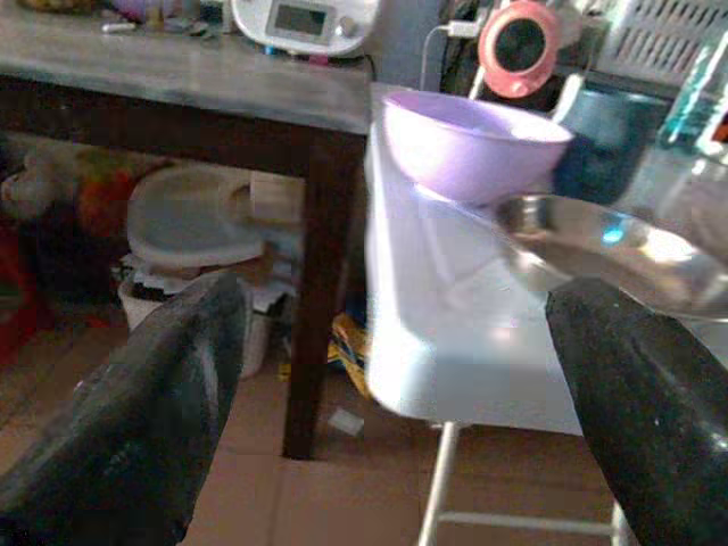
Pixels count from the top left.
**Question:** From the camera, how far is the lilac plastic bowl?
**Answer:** Roughly 10.9 inches

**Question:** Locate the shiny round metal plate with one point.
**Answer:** (614, 245)

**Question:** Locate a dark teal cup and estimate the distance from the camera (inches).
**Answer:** (607, 142), 13.0 inches

